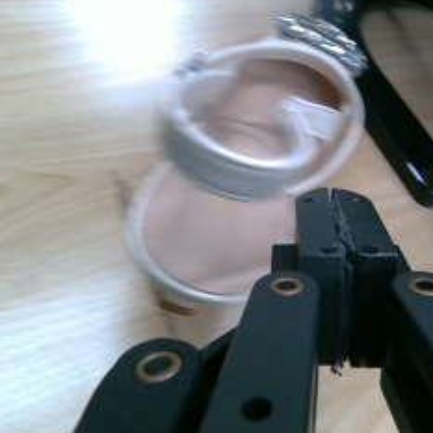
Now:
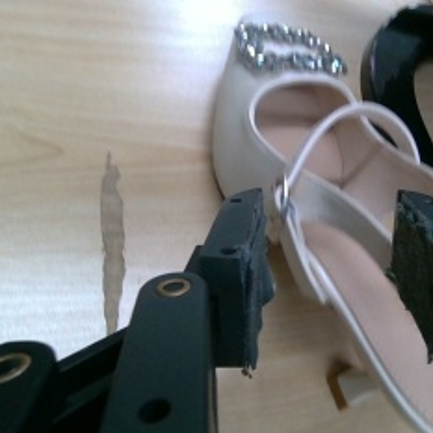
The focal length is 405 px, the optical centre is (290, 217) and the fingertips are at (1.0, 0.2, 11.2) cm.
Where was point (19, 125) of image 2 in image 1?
[24, 165]
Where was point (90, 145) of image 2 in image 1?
[95, 168]
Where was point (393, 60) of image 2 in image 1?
[338, 17]
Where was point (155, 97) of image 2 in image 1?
[137, 108]
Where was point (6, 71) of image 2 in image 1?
out of view
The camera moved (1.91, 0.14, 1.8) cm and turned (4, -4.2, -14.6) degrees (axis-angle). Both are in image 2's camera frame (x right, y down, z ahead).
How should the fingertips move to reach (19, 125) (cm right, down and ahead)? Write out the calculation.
Match in image 1: (24, 165)
Lens distortion: small
With the camera's turn undone = (24, 165) rotated by (-4, 4.2, 14.6) degrees = (84, 137)
Parallax in x = 84 - 19 = 65 px
Pixels from centre = 84 - 290 = -206 px
Depth = (focal length · move right - pixels from centre · move ahead) / parallax = (405 · 1.91 - (-206) · 1.8) / 65 = (773.55 - (-370.8)) / 65 = 1144.35 / 65 = 17.6 cm
Right of the camera = (x - centre x) · depth / focal length = (19 - 290) · 17.6 / 405 = -11.8 cm
Down from the camera = (y - centre y) · depth / focal length = (125 - 217) · 17.6 / 405 = -4.0 cm
Offset = (right, down, depth) - fingertips = (-11.8, -4.0, 17.6) - (1.0, 0.2, 11.2) = (-12.8, -4.2, 6.4) cm
Between the fingers? no
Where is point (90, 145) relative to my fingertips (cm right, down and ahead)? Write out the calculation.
Match in image 1: (95, 168)
Lens distortion: small
With the camera's turn undone = (95, 168) rotated by (-4, 4.2, 14.6) degrees = (146, 155)
Parallax in x = 146 - 90 = 56 px
Pixels from centre = 146 - 290 = -144 px
Depth = (focal length · move right - pixels from centre · move ahead) / parallax = (405 · 1.91 - (-144) · 1.8) / 56 = (773.55 - (-259.2)) / 56 = 1032.75 / 56 = 18.4 cm
Right of the camera = (x - centre x) · depth / focal length = (90 - 290) · 18.4 / 405 = -9.1 cm
Down from the camera = (y - centre y) · depth / focal length = (145 - 217) · 18.4 / 405 = -3.3 cm
Offset = (right, down, depth) - fingertips = (-9.1, -3.3, 18.4) - (1.0, 0.2, 11.2) = (-10.1, -3.5, 7.2) cm
Between the fingers? no
